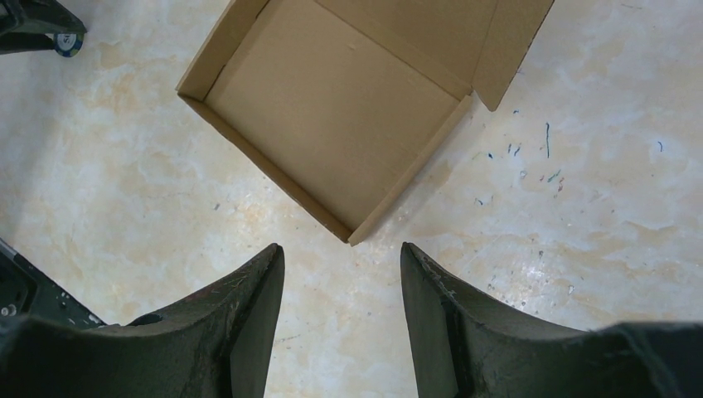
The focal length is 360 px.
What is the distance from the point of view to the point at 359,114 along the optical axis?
286 mm

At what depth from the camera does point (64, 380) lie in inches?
1.48

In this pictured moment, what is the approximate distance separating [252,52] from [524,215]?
0.259 m

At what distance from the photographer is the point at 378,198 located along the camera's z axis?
0.919ft

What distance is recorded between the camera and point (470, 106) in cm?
26.2

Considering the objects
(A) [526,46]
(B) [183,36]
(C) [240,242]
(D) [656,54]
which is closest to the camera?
(A) [526,46]

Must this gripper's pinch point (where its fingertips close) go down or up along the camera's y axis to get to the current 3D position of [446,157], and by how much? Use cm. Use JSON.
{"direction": "up", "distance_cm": 5.3}

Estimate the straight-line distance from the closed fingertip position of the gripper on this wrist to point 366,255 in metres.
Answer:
0.136

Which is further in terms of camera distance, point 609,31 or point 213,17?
point 213,17

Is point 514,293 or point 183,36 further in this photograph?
point 183,36

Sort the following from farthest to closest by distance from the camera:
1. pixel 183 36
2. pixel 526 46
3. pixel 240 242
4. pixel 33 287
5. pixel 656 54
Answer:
pixel 33 287, pixel 183 36, pixel 240 242, pixel 656 54, pixel 526 46

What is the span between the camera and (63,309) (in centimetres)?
37.3

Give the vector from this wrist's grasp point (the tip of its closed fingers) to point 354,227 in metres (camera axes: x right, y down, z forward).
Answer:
(0.006, 0.000, 0.136)

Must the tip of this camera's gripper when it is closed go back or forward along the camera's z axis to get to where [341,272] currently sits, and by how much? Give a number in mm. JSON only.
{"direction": "forward", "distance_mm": 139}

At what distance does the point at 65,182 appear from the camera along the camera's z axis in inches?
14.83

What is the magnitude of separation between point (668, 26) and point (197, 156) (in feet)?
1.205

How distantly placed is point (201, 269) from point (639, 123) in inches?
14.11

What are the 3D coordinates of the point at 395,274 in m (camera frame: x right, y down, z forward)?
(0.034, 0.056, 0.276)

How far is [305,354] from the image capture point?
0.296m

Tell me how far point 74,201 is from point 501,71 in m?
0.420

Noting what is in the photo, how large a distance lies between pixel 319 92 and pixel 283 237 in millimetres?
124

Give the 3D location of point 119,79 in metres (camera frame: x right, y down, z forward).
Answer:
(-0.234, -0.123, 0.357)

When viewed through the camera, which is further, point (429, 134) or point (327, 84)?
point (327, 84)

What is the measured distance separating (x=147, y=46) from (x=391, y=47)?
246mm

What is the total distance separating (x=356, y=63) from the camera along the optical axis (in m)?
0.287

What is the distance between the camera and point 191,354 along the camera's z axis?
0.061 m

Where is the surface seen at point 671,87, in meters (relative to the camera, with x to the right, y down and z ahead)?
(0.206, -0.073, 0.228)
